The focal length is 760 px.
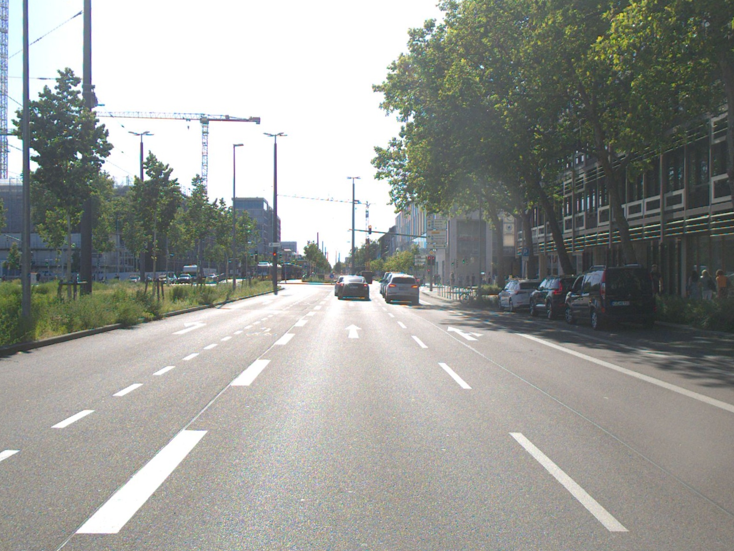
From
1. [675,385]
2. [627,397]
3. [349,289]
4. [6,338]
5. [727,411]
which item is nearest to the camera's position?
[727,411]

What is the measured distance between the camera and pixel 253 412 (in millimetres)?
8201

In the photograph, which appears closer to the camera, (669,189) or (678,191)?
(678,191)

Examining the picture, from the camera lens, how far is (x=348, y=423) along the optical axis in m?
7.69

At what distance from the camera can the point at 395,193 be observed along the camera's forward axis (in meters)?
52.9

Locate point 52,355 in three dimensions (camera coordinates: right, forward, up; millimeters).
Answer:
(-5385, 13026, -1299)

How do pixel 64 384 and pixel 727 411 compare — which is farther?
pixel 64 384

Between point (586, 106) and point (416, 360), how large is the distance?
65.6 ft

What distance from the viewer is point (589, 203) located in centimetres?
5399

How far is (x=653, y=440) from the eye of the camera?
23.7ft

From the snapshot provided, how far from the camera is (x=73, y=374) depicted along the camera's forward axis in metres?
10.7

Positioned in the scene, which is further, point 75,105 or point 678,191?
point 678,191

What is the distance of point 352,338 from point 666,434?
10.5 meters

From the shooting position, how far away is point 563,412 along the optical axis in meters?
8.56

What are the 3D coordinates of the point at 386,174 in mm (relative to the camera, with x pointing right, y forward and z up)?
(1339, 52992, 6722)

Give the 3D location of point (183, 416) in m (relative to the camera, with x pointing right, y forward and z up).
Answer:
(-1.90, 7.91, -1.39)

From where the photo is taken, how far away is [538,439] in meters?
7.12

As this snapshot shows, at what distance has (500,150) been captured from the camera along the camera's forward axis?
30.6 meters

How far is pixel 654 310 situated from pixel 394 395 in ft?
49.9

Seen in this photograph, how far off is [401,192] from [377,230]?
23.3 m

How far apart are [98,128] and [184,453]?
51.4ft

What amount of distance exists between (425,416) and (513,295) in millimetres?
27900

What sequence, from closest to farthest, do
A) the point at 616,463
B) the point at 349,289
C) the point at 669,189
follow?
the point at 616,463, the point at 669,189, the point at 349,289
